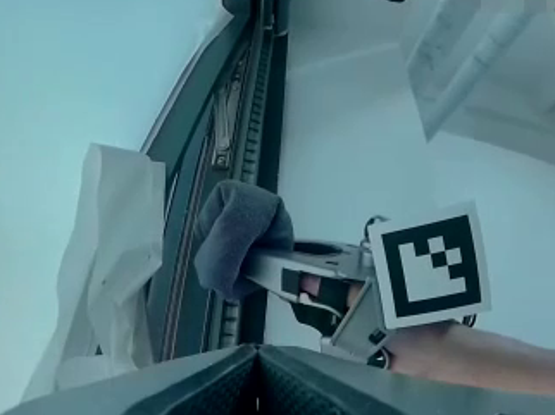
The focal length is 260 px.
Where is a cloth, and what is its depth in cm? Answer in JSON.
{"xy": [240, 217], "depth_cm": 20.9}
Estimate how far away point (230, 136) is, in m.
0.340
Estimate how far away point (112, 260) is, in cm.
22.3
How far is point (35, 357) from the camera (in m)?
0.175
